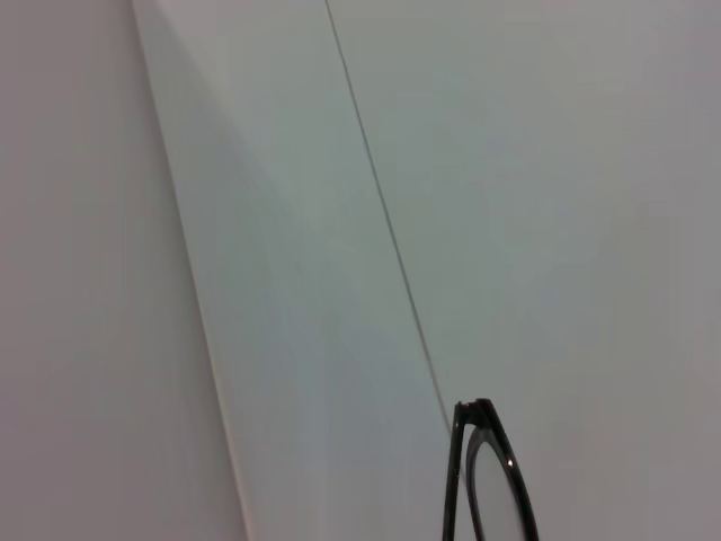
What's the range from the camera to point (491, 220)?
From where the picture was taken, point (491, 220) is about 17.6in away.
What's the range from the camera to point (571, 233)?
From where the picture was taken, point (571, 233) is about 15.7in away.
What's the range from the camera to point (412, 415)?
From where the picture was taken, point (412, 415) is about 22.5in away.
